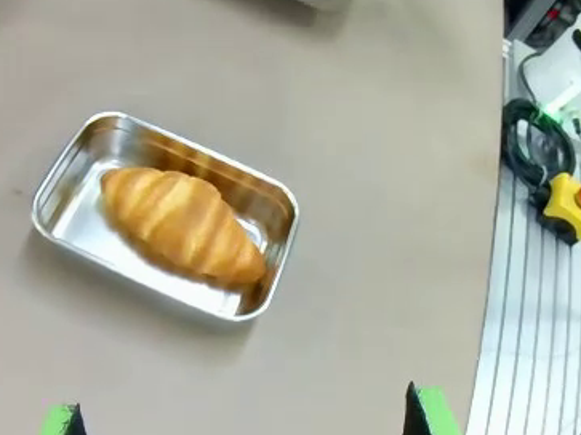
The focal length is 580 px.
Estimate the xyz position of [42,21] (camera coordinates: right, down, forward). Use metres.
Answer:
(-0.252, -0.206, 0.539)

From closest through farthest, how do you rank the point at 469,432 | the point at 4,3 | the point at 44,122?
the point at 44,122 → the point at 4,3 → the point at 469,432

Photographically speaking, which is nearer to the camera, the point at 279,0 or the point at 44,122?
the point at 44,122

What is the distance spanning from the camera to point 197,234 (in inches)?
17.09

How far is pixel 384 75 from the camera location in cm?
66.5

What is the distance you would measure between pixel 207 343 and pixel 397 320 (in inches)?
6.80

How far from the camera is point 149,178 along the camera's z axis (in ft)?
1.453

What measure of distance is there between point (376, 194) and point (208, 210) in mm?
195

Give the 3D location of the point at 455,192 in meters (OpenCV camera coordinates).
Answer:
(0.177, -0.027, 0.608)

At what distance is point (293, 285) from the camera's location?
485 millimetres

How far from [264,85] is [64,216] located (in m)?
0.254

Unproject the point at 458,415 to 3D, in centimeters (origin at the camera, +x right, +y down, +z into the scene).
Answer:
(14.9, 17.0, 47.4)

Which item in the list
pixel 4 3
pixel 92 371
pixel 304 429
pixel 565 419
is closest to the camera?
pixel 92 371

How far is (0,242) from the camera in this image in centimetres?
41.3

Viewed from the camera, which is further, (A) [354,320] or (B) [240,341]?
(A) [354,320]

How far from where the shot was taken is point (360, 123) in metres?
0.608

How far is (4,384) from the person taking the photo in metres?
0.362

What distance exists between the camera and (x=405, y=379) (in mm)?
475

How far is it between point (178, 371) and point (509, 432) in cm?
45.2

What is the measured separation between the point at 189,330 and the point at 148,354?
3.8cm

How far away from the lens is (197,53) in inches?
22.89

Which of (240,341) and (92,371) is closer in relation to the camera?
(92,371)

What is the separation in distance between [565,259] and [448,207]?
1.169 feet
